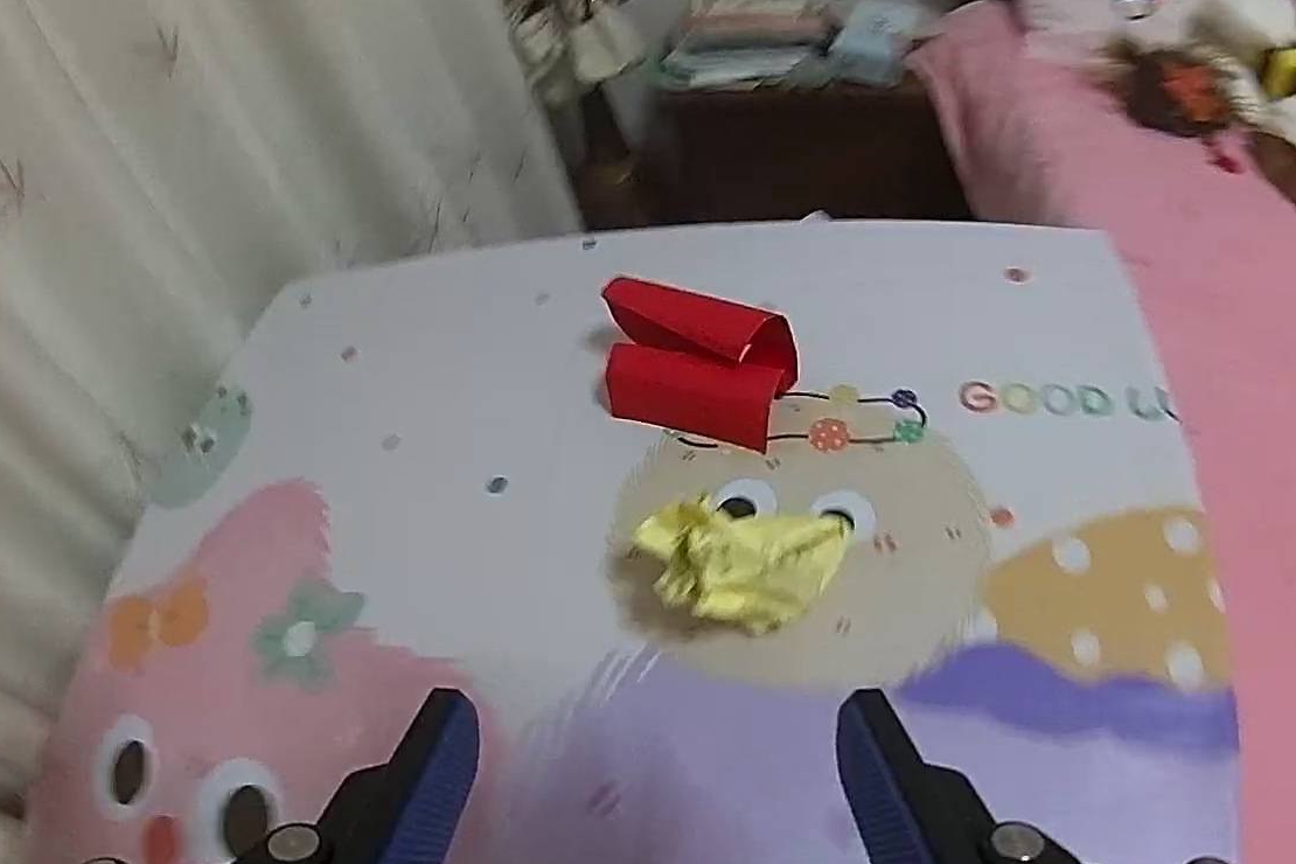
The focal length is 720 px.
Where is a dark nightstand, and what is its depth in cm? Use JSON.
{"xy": [796, 137], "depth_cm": 97.4}
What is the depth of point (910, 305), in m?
0.376
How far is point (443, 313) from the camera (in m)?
0.471
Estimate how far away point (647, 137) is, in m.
1.261
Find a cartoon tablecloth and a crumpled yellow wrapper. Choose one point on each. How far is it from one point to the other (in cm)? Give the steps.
Cartoon tablecloth: pixel (446, 324), depth ≈ 46.1 cm
Crumpled yellow wrapper: pixel (744, 559), depth ≈ 25.6 cm
Offset in the image plane ≈ 22.7 cm
Depth offset = 46.1 − 25.6 = 20.5 cm
Straight-line distance = √(offset in the image plane² + depth offset²) = √(22.7² + 20.5²) = 30.6 cm
